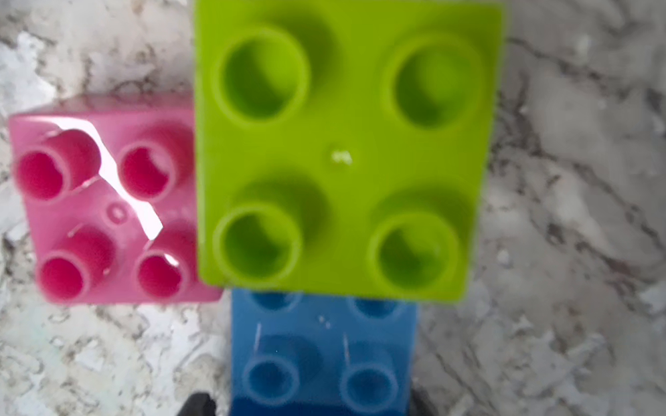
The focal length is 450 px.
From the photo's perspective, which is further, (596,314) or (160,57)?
(596,314)

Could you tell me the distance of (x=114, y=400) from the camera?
10.7cm

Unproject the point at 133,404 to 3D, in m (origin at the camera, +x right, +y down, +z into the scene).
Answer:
(-0.048, 0.043, 0.107)

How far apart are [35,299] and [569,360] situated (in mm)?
117

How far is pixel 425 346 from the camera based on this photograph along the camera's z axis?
10.3cm

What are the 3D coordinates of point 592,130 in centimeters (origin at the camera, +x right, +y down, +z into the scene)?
(4.8, -1.4, 8.8)

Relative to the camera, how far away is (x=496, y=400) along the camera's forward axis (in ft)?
0.355

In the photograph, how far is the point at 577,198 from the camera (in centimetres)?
9.2

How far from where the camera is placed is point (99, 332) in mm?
100

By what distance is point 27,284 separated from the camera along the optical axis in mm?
96

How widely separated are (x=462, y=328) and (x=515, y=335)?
0.037 feet

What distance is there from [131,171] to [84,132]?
0.010 m

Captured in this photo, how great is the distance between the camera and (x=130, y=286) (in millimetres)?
74

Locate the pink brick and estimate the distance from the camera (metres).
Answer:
(106, 212), 0.069 metres

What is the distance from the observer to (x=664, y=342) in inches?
4.08

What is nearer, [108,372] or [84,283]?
[84,283]

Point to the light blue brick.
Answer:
(322, 358)

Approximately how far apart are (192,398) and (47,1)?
3.03 inches

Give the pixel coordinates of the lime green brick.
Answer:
[346, 146]
